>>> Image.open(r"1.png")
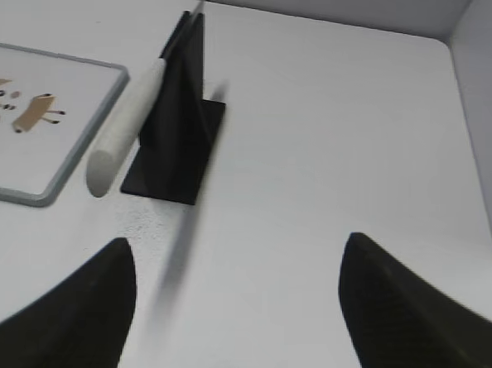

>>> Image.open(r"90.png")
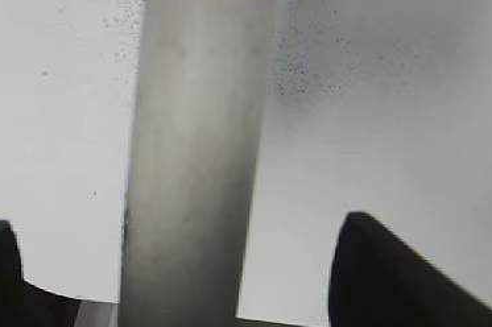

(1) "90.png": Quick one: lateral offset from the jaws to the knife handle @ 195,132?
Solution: right 0.2 centimeters
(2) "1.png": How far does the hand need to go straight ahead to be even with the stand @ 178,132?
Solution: 29.1 centimeters
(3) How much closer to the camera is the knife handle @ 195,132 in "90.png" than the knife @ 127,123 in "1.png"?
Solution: 18.6 centimeters
